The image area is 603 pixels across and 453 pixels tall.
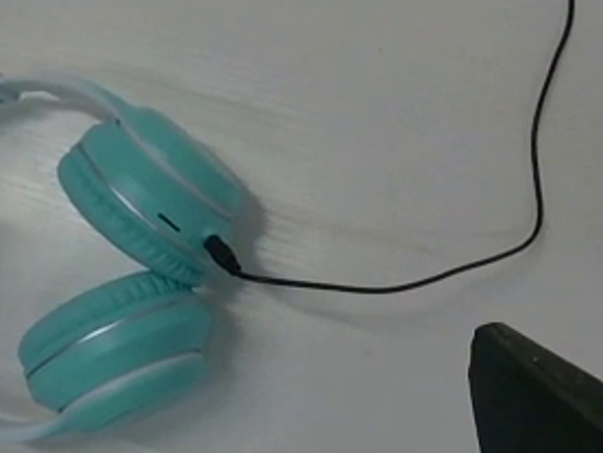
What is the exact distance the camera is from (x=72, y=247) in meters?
0.434

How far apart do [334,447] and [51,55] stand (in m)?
0.250

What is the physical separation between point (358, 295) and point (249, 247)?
0.059 metres

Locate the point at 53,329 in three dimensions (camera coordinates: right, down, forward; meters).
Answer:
(-0.107, 0.045, 0.363)

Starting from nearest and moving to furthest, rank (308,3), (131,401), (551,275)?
(131,401) → (551,275) → (308,3)

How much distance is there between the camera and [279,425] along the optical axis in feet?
1.357

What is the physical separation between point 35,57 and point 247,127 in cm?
12.2

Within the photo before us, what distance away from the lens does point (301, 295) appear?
0.420 metres

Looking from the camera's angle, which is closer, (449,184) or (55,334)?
(55,334)

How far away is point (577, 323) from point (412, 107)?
129 millimetres

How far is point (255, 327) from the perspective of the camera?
0.420 meters

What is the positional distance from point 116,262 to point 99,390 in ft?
0.308

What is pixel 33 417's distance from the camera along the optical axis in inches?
16.75

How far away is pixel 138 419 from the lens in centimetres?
42.1

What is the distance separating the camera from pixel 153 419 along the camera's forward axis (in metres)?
0.420

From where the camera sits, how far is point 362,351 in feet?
1.359

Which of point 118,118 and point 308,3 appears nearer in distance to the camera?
point 118,118

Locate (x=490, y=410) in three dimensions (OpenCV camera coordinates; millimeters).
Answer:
(30, 29, 137)

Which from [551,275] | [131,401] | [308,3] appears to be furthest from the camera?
[308,3]

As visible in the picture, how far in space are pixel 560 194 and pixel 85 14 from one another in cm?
26.0

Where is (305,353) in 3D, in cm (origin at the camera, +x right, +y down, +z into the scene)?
(0.2, 6.2, 41.7)

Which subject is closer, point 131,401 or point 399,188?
point 131,401

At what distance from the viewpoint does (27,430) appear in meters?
0.410
